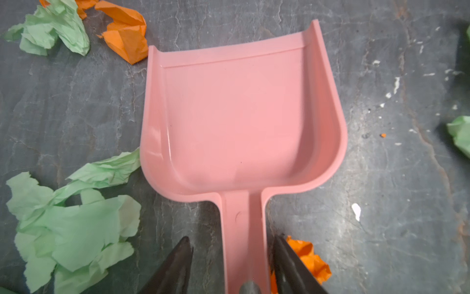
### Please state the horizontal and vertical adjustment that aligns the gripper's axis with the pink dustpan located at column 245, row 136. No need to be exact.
0.01 m to the right, then 0.03 m up

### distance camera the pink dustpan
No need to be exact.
0.14 m

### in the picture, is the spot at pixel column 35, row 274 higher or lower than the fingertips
lower

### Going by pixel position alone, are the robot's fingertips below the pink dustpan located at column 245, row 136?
yes

